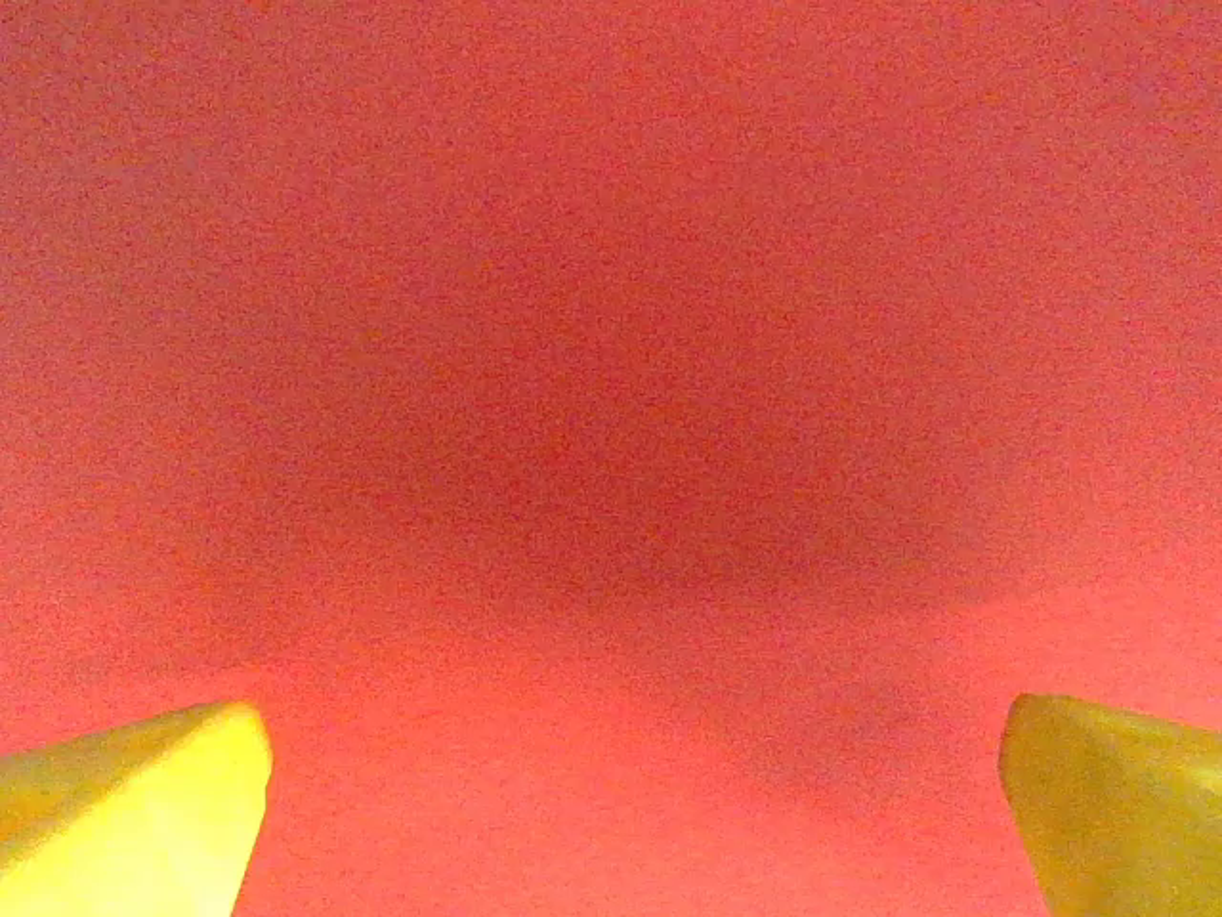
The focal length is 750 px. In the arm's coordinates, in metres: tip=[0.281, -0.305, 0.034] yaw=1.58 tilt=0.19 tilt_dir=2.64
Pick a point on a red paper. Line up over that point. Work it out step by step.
Red paper: pixel (611, 383)
Where the gripper would land: (619, 664)
Error right in the image ≈ -0.002 m
Error up in the image ≈ 0.042 m
Image right, in the arm's axes = (cos(yaw), sin(yaw)) = (cos(1.58), sin(1.58)) = (-0.009, 1.000)
Image up, in the arm's axes = (-sin(yaw), cos(yaw)) = (-1.000, -0.009)
Move = error right * image right + error up * image up = -0.002 * (-0.009, 1.000) + 0.042 * (-1.000, -0.009) = (-0.042, -0.002) m
Target = tip + move = (0.281, -0.305) + (-0.042, -0.002) = (0.239, -0.307) m
Length of the move = sqrt((-0.042)^2 + (-0.002)^2) = 0.042 m
Lined up before the move (within 0.02 m)? 0.042 >= 0.02, so no
